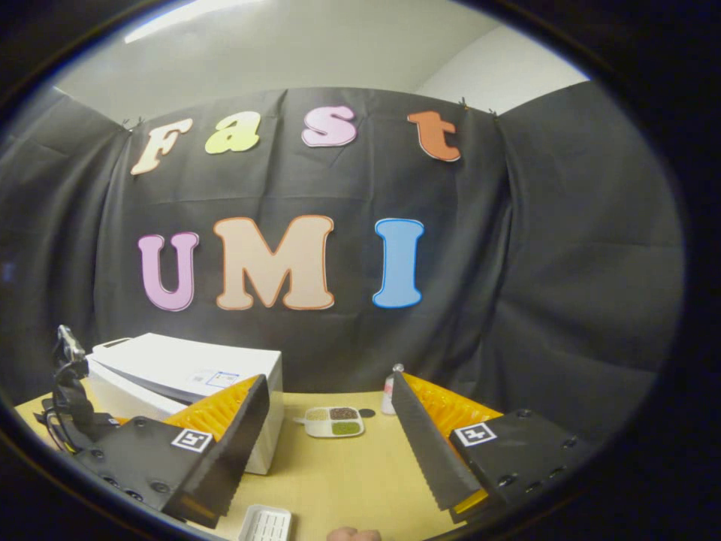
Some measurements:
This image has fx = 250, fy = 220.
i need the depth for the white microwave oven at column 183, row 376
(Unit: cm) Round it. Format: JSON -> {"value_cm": 31}
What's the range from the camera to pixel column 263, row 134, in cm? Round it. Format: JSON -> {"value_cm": 64}
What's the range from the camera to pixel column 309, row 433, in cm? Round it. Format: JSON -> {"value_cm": 46}
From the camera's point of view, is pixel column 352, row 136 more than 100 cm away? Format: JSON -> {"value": false}
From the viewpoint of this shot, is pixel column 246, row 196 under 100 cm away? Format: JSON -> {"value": true}
